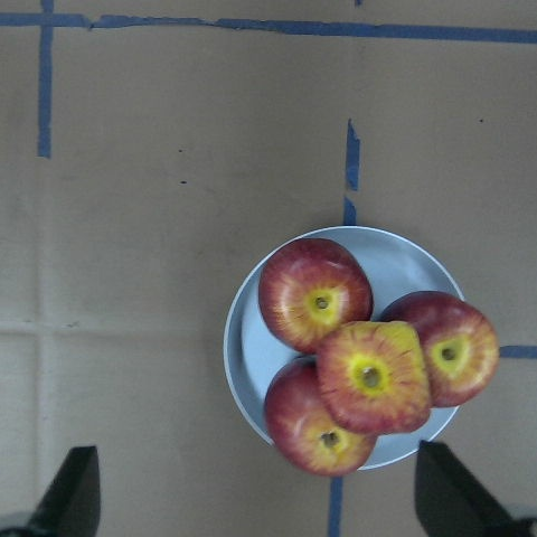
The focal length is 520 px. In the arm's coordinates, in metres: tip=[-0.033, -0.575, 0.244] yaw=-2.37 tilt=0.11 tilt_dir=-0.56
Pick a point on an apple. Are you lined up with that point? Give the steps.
Apple: pixel (458, 338)
Going straight down, the gripper lands at: (243, 345)
Offset right in the picture ≈ 0.136 m
Offset up in the picture ≈ 0.012 m
Picture right, in the arm's axes = (cos(yaw), sin(yaw)) = (cos(-2.37), sin(-2.37)) = (-0.717, -0.697)
Picture up, in the arm's axes = (-sin(yaw), cos(yaw)) = (0.697, -0.717)
Move = offset right × picture right + offset up × picture up = 0.136 × (-0.717, -0.697) + 0.012 × (0.697, -0.717) = (-0.089, -0.103) m
New position = tip + move = (-0.033, -0.575) + (-0.089, -0.103) = (-0.122, -0.678) m
Distance to move = √((-0.089)² + (-0.103)²) = 0.136 m
Lined up (within 0.02 m)? 0.136 ≥ 0.02, so no
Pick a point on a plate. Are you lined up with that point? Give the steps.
Plate: pixel (398, 267)
Going straight down, the gripper lands at: (243, 345)
Offset right in the picture ≈ 0.117 m
Offset up in the picture ≈ 0.057 m
Picture right, in the arm's axes = (cos(yaw), sin(yaw)) = (cos(-2.37), sin(-2.37)) = (-0.717, -0.697)
Picture up, in the arm's axes = (-sin(yaw), cos(yaw)) = (0.697, -0.717)
Move = offset right × picture right + offset up × picture up = 0.117 × (-0.717, -0.697) + 0.057 × (0.697, -0.717) = (-0.044, -0.122) m
New position = tip + move = (-0.033, -0.575) + (-0.044, -0.122) = (-0.077, -0.697) m
Distance to move = √((-0.044)² + (-0.122)²) = 0.130 m
Lined up (within 0.02 m)? 0.130 ≥ 0.02, so no
